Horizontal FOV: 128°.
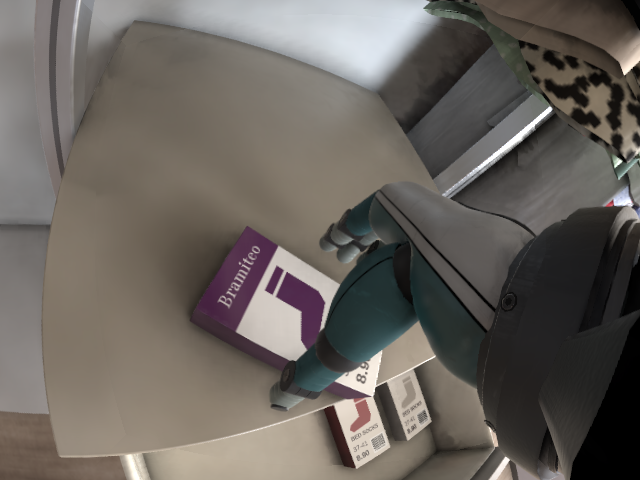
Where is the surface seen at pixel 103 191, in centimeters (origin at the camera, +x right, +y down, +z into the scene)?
(-16.2, -3.6, 17.1)

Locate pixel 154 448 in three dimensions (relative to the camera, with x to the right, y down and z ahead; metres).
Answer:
(-0.094, 0.119, 0.114)

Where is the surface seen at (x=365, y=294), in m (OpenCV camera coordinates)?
(0.015, 0.018, 0.091)

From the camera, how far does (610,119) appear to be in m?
0.124

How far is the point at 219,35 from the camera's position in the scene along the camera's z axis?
0.380 m

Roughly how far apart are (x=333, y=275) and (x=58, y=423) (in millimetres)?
238

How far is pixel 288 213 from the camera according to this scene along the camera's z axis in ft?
0.856

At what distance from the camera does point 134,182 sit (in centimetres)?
18.9

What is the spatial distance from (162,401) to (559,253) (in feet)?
0.616

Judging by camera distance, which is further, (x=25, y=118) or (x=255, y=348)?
(x=25, y=118)

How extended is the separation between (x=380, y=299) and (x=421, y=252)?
0.068 feet

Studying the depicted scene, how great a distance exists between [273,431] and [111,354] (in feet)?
0.854

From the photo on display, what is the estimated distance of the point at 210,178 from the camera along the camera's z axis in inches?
9.15

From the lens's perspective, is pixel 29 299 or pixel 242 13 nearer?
pixel 242 13

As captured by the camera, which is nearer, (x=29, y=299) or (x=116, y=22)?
(x=116, y=22)

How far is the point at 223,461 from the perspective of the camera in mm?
256

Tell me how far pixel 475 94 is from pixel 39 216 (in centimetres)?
114.6

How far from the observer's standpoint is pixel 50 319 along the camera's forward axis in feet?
0.372

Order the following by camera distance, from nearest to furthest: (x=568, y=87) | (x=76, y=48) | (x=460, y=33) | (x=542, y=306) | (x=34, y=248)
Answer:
(x=542, y=306)
(x=76, y=48)
(x=568, y=87)
(x=460, y=33)
(x=34, y=248)

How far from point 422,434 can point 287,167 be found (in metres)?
0.496

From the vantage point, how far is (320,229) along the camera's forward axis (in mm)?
273

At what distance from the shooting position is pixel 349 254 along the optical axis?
0.217 m

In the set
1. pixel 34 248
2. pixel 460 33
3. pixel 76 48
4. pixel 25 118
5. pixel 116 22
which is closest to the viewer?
pixel 76 48
